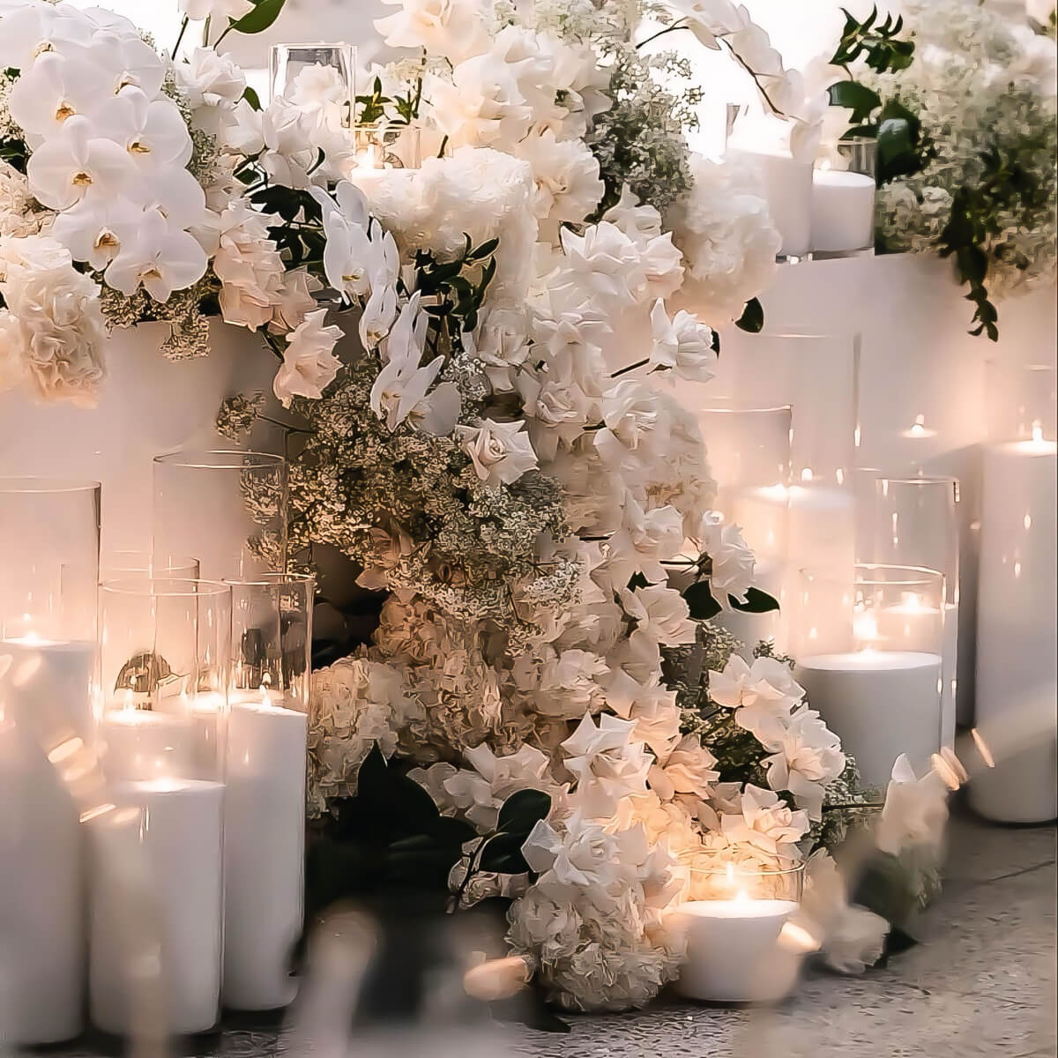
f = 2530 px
- Depth to the glass votive holder @ column 162, row 800, please.
(A) 3.12 m
(B) 1.99 m
- B
- How far back from the lens is the white orchid flower @ column 78, row 166?
(A) 11.28 m
(B) 3.43 m
(C) 6.22 m
(D) 1.90 m
- D
- Say whether the white rose @ column 308, row 360 sits closer to the lens than the spot at pixel column 786, row 304 does.
(A) Yes
(B) No
- A
- How far away does the white pillar candle @ column 264, row 851 sit from the point where this was shot?
(A) 1.02 m
(B) 2.10 m
- B
- At what distance from the camera does the spot at pixel column 981, row 312 appear?
(A) 4.74 m
(B) 3.14 m
- B
- what is distance of the spot at pixel column 248, row 358 to the camera
(A) 5.11 m
(B) 2.34 m
- B
- Tell me the distance from the viewpoint to the spot at pixel column 508, row 316.
(A) 3.10 m
(B) 2.20 m
(C) 1.11 m
(D) 1.56 m
- B
- how far is the white orchid flower @ column 78, row 166 from the white rose @ column 308, row 360 in real life
(A) 1.92 m
(B) 0.29 m
(C) 1.02 m
(D) 0.55 m
- B
